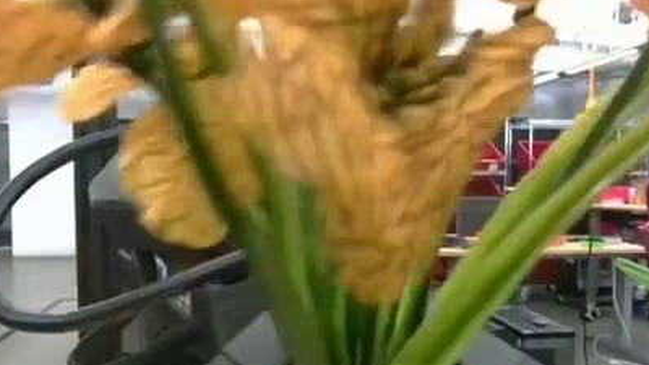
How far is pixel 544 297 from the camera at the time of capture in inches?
163.07

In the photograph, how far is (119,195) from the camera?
20.9 centimetres

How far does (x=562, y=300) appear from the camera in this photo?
4.115 m

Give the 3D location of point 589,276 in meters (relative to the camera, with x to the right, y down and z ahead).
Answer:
(1.987, 0.710, 3.945)

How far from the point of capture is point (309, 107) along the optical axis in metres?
0.072

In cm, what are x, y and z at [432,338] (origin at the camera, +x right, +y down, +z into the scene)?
(1.7, 2.4, 8.1)

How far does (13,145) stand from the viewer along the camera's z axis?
486.4 cm

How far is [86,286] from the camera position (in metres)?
0.528

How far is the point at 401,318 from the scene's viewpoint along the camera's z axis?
82 mm

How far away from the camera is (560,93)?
4.765 metres

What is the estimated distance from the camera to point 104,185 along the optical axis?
8.55 inches
